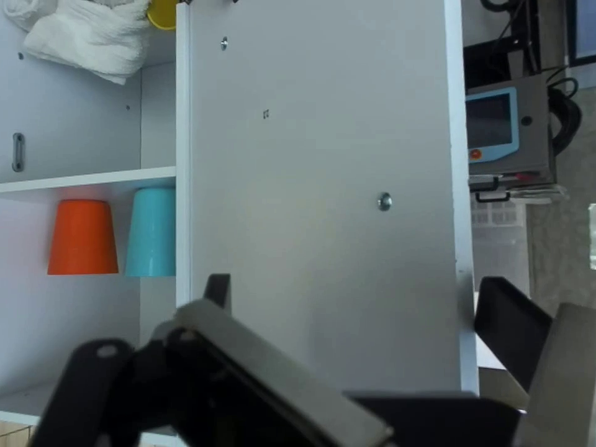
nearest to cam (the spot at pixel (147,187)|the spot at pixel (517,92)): the spot at pixel (147,187)
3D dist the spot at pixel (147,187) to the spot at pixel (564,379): 14.8 in
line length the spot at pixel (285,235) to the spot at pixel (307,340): 2.6 in
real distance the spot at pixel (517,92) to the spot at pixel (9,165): 66.2 in
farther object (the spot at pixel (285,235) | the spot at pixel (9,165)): the spot at pixel (9,165)
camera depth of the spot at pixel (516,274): 85.3 in
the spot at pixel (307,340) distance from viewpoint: 10.6 in
